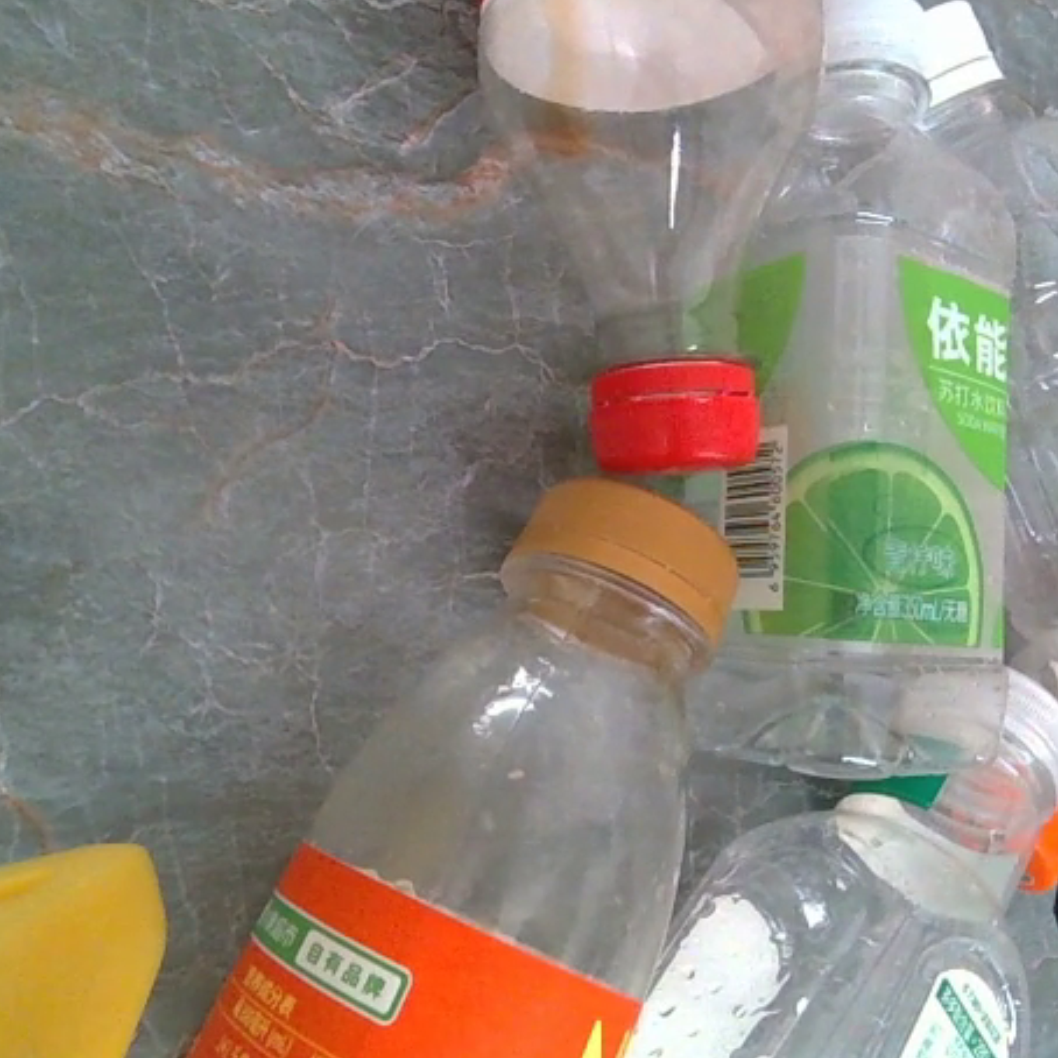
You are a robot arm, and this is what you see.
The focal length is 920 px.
Do you know how wide the red cap at (x=665, y=415) is? [centimetres]
~2 centimeters

please estimate depth for the red cap at (x=665, y=415)
[centimetres]
~15 centimeters

How far do you reckon the orange-label bottle at (x=360, y=986) is from the red cap at (x=665, y=415)? [centimetres]
~10 centimeters

How far does the red cap at (x=665, y=415) extend at its longest? [centimetres]
~3 centimeters

